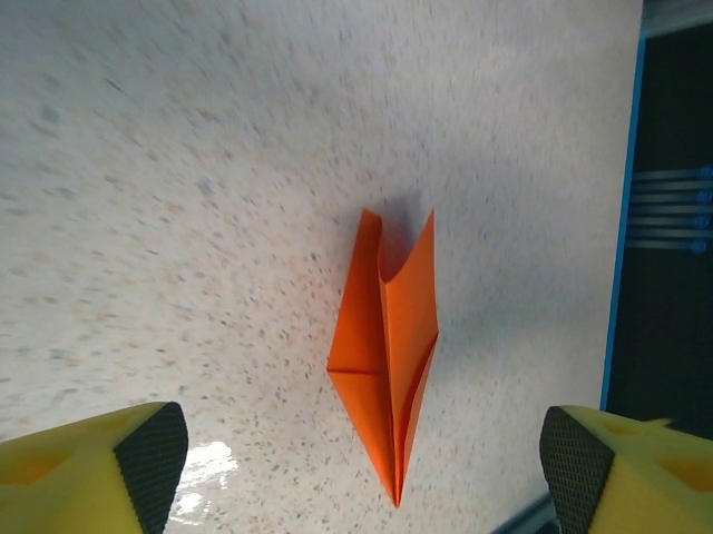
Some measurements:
Work out how far the spot at x=2, y=221 is from the spot at x=94, y=167.
Options: 5.3 cm | 3.6 cm
3.6 cm
Work out how far the spot at x=464, y=319 is from the camera's viewpoint.
Options: 36.5 cm | 79.2 cm
36.5 cm
Work out how far the spot at x=584, y=399 is from the spot at x=552, y=128.
Options: 37.9 cm | 53.4 cm
37.9 cm
From the camera, how far is the spot at x=584, y=399?
Options: 36.6 cm | 22.3 cm | 98.5 cm | 60.0 cm
60.0 cm
quick q: the spot at x=2, y=221 under 30 cm from the cam?
Options: Yes | No
Yes
Depth estimate for the spot at x=497, y=451, please.
Options: 288.5 cm | 80.9 cm | 152.8 cm | 42.8 cm
42.8 cm
Please tell me the depth of the spot at x=94, y=167 as seen from the camera.
Options: 16.9 cm | 11.7 cm
16.9 cm
How far does the camera sit from the spot at x=468, y=23?
Options: 33.7 cm | 66.9 cm | 17.0 cm | 132.8 cm
33.7 cm
